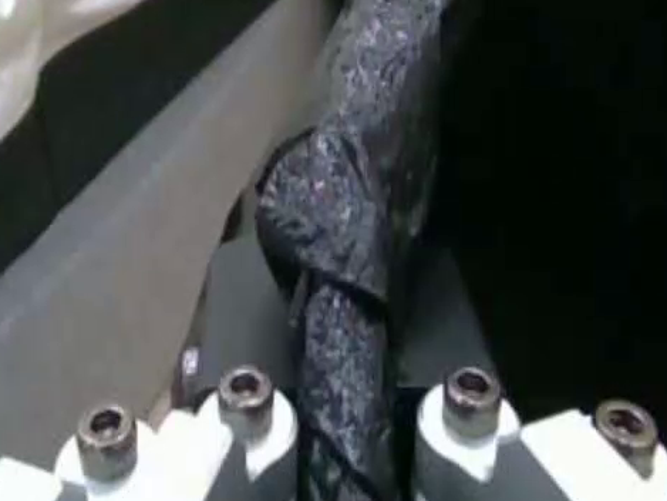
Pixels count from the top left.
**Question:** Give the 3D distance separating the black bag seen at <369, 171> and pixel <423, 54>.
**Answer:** Estimated: 1.9 cm.

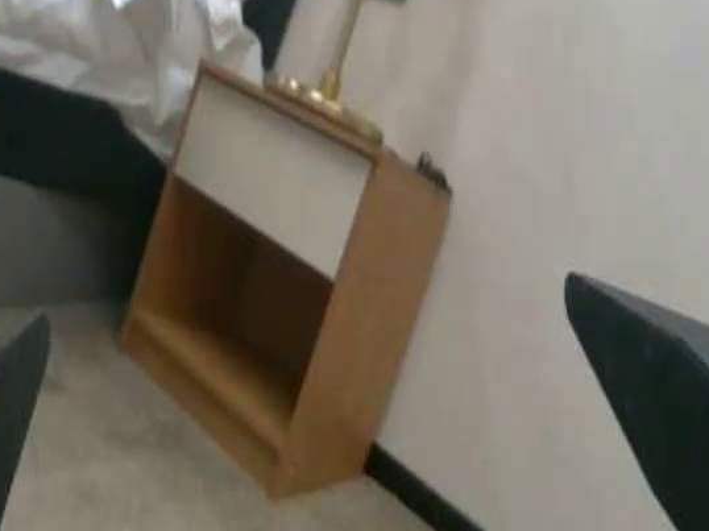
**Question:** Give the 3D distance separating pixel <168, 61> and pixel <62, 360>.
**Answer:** Estimated: 41.0 cm.

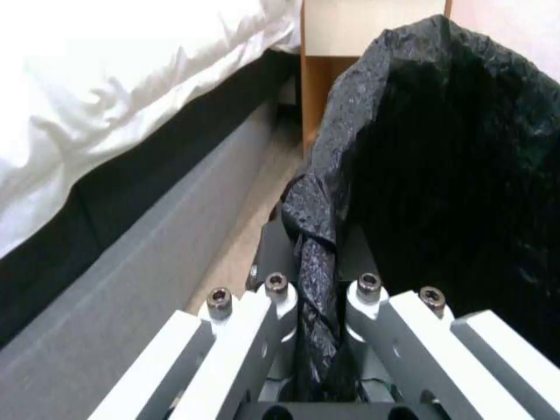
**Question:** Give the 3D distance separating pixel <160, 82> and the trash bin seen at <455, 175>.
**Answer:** Estimated: 42.0 cm.

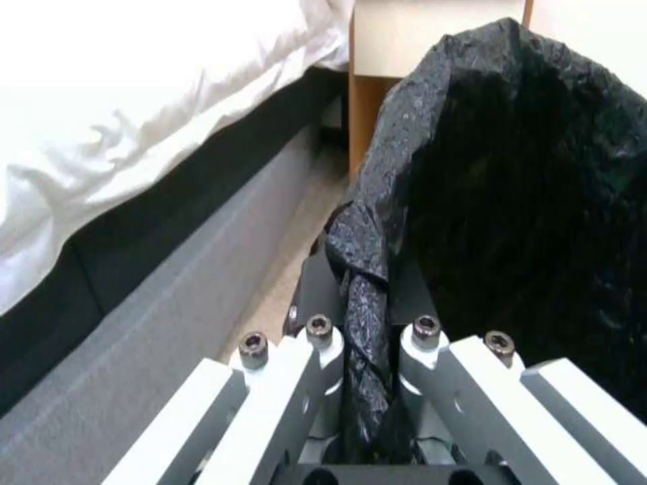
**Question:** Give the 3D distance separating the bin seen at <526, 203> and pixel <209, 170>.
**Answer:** Estimated: 48.3 cm.

